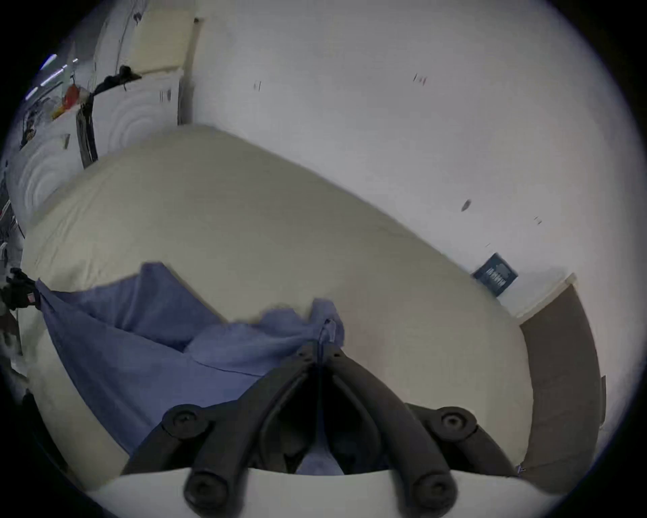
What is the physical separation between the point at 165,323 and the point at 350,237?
1.435 ft

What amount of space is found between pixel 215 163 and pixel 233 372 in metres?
0.654

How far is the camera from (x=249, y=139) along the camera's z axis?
0.778m

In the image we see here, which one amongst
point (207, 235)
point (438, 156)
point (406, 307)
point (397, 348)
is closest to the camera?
point (397, 348)

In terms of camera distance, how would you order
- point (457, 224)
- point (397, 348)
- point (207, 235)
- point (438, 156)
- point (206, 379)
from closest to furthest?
1. point (206, 379)
2. point (397, 348)
3. point (207, 235)
4. point (438, 156)
5. point (457, 224)

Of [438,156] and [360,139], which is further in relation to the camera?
[360,139]

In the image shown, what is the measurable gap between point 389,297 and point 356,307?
0.090 metres

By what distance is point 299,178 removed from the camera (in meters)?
0.627

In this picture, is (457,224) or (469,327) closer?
(469,327)

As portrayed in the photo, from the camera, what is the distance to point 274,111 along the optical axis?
644mm

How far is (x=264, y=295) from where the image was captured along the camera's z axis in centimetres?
31.3

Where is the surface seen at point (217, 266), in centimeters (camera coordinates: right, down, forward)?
(-19.4, 1.3, 31.6)

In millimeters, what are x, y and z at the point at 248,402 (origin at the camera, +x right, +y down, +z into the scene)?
(-26, 50, 52)

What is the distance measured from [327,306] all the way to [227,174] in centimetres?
50.2

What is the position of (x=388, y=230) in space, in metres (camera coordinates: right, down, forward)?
(0.204, -0.093, 0.579)

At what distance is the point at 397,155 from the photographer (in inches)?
22.00

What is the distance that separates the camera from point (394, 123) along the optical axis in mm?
498

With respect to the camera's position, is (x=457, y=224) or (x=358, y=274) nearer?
(x=358, y=274)

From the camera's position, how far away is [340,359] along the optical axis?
0.279 feet

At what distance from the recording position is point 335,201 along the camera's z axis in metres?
0.592

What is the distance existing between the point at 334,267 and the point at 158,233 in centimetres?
39.6

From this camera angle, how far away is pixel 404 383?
0.902 ft

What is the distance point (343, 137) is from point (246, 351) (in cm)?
70.3
